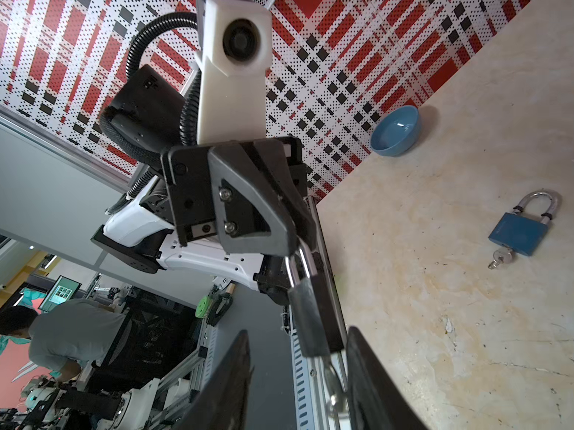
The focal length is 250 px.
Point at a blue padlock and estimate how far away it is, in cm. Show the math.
Location: (519, 232)
Edge pixels: (494, 267), (549, 190)
Size in the image = sqrt((549 - 494)**2 + (267 - 190)**2) = 95 px
Physical size ~ 11.4 cm
Depth = focal length * physical size / size in the image = 250 * 11.4 / 95 = 30.0 cm
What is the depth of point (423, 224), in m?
0.425
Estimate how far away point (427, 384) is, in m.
0.309
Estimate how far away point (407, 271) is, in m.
0.404
